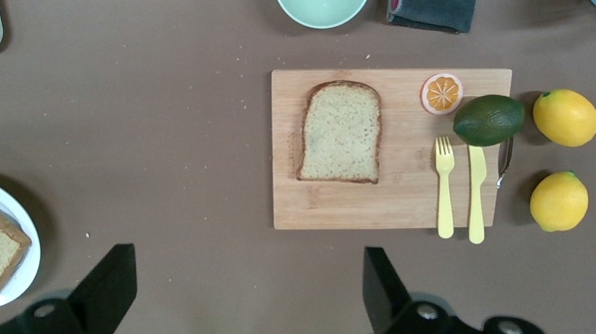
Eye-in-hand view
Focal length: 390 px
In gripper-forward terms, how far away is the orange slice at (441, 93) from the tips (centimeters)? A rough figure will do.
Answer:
37 centimeters.
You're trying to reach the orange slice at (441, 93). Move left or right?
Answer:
Right.
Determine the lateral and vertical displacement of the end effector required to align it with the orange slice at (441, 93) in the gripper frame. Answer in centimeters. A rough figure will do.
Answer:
Right by 24 centimeters / up by 5 centimeters.
